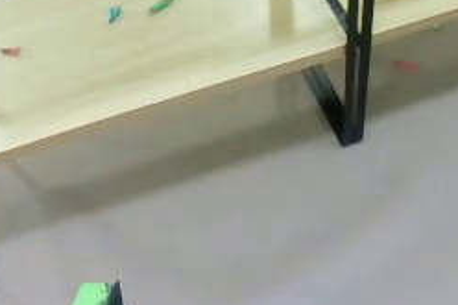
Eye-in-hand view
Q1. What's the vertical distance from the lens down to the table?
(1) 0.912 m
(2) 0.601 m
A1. 2

